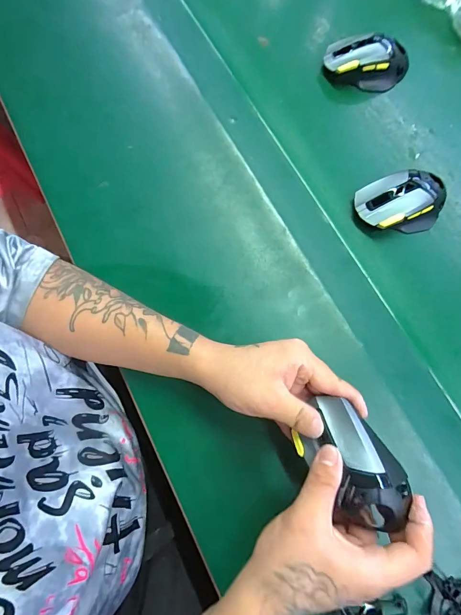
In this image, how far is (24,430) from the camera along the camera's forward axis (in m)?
0.28

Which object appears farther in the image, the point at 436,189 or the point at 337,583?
the point at 436,189

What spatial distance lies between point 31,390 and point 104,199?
25.0 centimetres

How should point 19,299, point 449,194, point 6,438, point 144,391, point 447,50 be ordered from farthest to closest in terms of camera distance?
point 447,50 → point 449,194 → point 144,391 → point 19,299 → point 6,438

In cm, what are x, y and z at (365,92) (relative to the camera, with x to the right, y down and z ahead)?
(18.6, -29.6, 45.3)

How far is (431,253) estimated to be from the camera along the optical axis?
402mm

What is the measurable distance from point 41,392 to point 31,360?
0.03m

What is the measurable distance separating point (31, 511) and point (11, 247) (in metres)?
0.24

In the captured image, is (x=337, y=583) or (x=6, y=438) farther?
(x=6, y=438)

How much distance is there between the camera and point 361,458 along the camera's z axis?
10.57 inches

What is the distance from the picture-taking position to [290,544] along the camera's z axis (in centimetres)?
24.0

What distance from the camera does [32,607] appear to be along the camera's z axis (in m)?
0.21

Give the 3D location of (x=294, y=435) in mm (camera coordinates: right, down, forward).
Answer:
(60, 119, 307)

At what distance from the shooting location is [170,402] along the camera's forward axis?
373mm

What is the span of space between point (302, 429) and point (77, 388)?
229 millimetres

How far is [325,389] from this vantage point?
298 mm

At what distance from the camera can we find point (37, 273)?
32.5 cm

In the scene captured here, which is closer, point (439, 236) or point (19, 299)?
point (19, 299)

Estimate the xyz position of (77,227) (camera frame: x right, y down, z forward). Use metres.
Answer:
(-0.192, -0.100, 0.415)

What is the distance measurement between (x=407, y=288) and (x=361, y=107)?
25.5cm

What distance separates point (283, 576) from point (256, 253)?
0.998 feet

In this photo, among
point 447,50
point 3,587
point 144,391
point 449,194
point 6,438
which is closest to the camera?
point 3,587

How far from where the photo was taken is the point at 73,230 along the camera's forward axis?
1.358 feet
